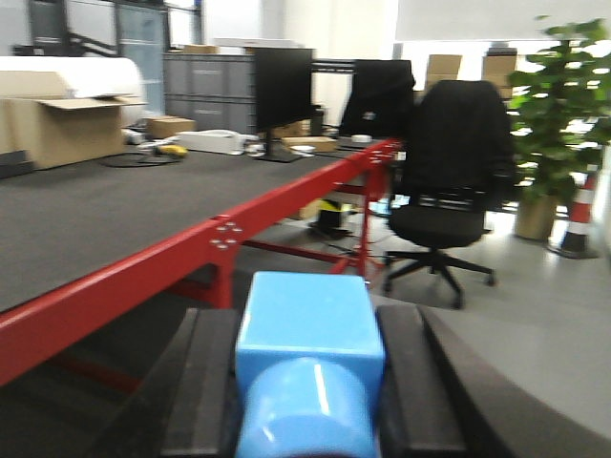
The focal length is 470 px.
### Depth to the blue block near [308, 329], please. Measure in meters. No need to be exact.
0.10m.

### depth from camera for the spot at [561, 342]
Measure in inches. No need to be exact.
102in.

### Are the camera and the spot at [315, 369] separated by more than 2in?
Yes.

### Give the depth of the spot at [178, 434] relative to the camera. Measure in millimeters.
75mm.

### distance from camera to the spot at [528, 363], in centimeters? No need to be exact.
238cm.

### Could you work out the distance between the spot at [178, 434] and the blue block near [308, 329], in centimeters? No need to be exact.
3cm.

